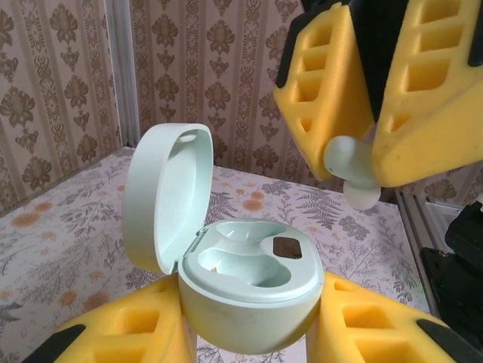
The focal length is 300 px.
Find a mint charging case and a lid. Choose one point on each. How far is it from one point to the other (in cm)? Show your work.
Mint charging case: at (250, 274), depth ~ 8.4 cm
Lid: at (168, 183), depth ~ 9.3 cm
Offset in the image plane ~ 3.6 cm
Depth offset = 9.3 - 8.4 = 0.9 cm
Total distance = sqrt(offset in the image plane**2 + depth offset**2) = sqrt(3.6**2 + 0.9**2) = 3.7 cm
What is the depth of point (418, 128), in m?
0.079
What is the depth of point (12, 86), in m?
0.520
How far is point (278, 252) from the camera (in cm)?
8.7
